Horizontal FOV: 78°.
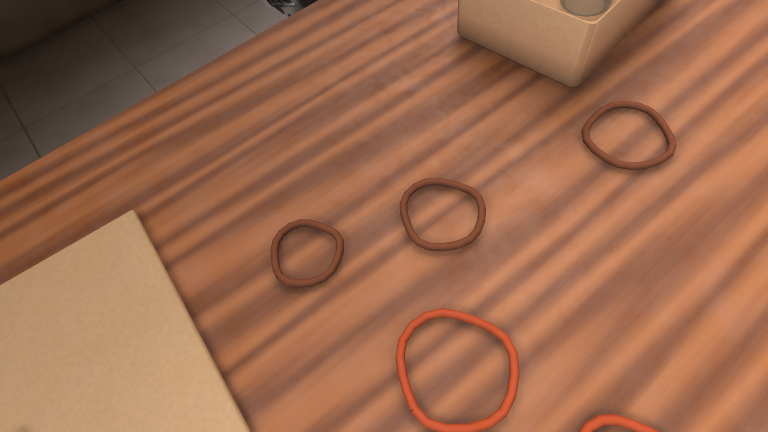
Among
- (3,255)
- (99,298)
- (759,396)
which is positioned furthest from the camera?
(3,255)

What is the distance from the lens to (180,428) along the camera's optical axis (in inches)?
15.46

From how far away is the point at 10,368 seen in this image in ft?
1.430

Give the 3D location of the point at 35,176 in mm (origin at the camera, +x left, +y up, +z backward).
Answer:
(422, 48, -576)

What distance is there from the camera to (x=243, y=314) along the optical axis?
1.479 ft

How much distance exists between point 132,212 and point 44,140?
4.997 feet

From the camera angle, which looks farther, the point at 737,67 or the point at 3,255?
the point at 737,67

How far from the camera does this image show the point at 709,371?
38.4 cm

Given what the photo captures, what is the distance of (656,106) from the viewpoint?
539 mm

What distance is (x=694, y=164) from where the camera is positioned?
492mm

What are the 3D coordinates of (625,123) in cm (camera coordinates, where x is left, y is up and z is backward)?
(-27.0, 10.3, -53.0)

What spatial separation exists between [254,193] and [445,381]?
0.286 metres

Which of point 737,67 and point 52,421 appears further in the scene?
point 737,67

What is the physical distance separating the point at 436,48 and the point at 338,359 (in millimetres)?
422

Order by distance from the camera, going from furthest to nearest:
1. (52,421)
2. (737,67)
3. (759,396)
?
(737,67), (52,421), (759,396)

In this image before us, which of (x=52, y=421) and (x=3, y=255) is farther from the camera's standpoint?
(x=3, y=255)

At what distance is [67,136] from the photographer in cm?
169.3

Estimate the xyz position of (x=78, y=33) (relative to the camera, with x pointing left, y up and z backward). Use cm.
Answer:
(130.8, 78.2, -203.5)

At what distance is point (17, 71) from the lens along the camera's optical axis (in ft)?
6.336

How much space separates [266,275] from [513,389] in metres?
0.251

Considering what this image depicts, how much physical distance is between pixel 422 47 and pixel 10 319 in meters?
0.555

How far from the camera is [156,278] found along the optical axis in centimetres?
47.2

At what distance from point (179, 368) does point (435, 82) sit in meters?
0.427
